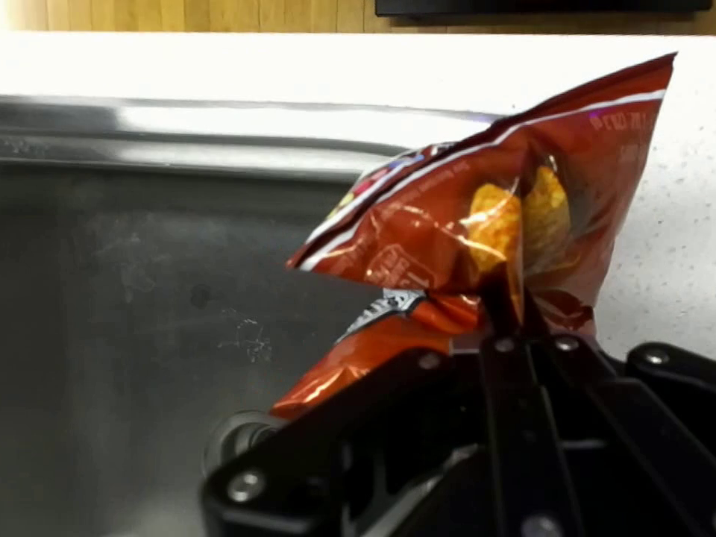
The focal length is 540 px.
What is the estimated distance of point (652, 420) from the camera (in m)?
0.087

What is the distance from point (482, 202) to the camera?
145 mm

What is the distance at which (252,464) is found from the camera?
0.301ft

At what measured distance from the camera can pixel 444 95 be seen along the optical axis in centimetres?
30.2

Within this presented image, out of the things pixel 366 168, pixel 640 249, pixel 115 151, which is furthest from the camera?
pixel 115 151

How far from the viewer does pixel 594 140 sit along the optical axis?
5.66 inches

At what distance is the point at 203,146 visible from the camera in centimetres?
34.8

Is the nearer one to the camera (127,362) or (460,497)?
(460,497)

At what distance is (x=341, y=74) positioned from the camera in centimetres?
31.5

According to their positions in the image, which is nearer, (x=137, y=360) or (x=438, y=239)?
(x=438, y=239)

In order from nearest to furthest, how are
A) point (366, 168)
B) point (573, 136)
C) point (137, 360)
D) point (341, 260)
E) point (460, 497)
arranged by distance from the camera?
1. point (460, 497)
2. point (573, 136)
3. point (341, 260)
4. point (366, 168)
5. point (137, 360)

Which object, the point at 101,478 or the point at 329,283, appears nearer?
the point at 329,283

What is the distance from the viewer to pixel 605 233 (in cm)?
16.1

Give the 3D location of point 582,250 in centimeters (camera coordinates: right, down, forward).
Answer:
(6.9, -0.6, 16.2)

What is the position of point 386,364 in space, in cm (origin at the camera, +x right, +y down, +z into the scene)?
(0.6, 2.1, 11.9)

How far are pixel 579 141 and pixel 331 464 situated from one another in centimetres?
10.8

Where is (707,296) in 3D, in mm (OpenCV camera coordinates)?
(192, 15, 284)

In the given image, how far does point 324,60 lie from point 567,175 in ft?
0.685

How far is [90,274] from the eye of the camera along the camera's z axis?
1.750 feet

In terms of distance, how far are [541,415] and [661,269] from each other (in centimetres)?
24.1

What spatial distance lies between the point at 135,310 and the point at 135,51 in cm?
26.8

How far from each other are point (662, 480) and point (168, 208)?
1.597ft

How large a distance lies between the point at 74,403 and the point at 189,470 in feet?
0.426
